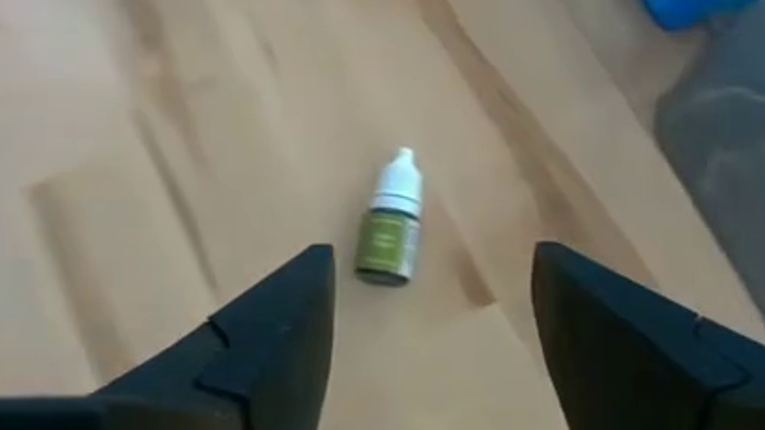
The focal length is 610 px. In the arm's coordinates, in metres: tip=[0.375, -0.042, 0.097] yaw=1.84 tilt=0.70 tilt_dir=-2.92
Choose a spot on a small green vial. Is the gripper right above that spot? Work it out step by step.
Small green vial: at (386, 253)
Spot straight below the gripper: (405, 330)
Offset right in the image: about -0.008 m
Offset up in the image: about 0.023 m
Image right, in the arm's axes = (cos(yaw), sin(yaw)) = (cos(1.84), sin(1.84)) = (-0.266, 0.964)
Image up, in the arm's axes = (-sin(yaw), cos(yaw)) = (-0.964, -0.266)
Move = offset right * image right + offset up * image up = -0.008 * (-0.266, 0.964) + 0.023 * (-0.964, -0.266) = (-0.020, -0.014) m
Target = tip + move = (0.375, -0.042) + (-0.020, -0.014) = (0.355, -0.056) m
Length of the move = sqrt((-0.020)^2 + (-0.014)^2) = 0.024 m
Lined up (within 0.02 m)? 0.024 >= 0.02, so no
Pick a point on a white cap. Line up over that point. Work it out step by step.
White cap: at (399, 191)
Spot straight below the gripper: (405, 330)
Offset right in the image: about -0.003 m
Offset up in the image: about 0.044 m
Image right, in the arm's axes = (cos(yaw), sin(yaw)) = (cos(1.84), sin(1.84)) = (-0.266, 0.964)
Image up, in the arm's axes = (-sin(yaw), cos(yaw)) = (-0.964, -0.266)
Move = offset right * image right + offset up * image up = -0.003 * (-0.266, 0.964) + 0.044 * (-0.964, -0.266) = (-0.042, -0.015) m
Target = tip + move = (0.375, -0.042) + (-0.042, -0.015) = (0.333, -0.057) m
Length of the move = sqrt((-0.042)^2 + (-0.015)^2) = 0.045 m
Lined up to begin with (within 0.02 m)? 0.045 >= 0.02, so no
